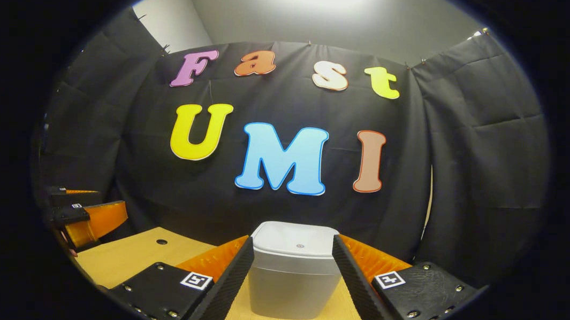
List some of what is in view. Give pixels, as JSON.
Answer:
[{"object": "bench", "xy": [125, 256]}, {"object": "garbage bin", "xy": [294, 277]}]

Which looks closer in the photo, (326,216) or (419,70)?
(326,216)

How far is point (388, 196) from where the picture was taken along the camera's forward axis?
527 millimetres

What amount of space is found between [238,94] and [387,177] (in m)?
0.646

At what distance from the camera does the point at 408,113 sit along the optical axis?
0.562 metres

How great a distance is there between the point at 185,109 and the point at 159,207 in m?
0.443

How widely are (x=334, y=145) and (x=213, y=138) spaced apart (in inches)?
15.89

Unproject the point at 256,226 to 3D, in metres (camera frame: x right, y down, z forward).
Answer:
(-0.095, 0.243, 0.498)

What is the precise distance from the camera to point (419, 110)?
55.0 centimetres

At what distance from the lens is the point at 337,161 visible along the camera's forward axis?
0.520m

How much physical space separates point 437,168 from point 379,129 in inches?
12.92

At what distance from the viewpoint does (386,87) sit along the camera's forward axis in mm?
579

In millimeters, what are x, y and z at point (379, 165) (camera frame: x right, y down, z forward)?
(336, 21, 532)

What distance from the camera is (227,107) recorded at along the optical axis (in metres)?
0.553

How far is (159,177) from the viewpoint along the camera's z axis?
515 millimetres

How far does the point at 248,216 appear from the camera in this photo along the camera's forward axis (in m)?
0.502

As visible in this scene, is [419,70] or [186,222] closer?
[186,222]
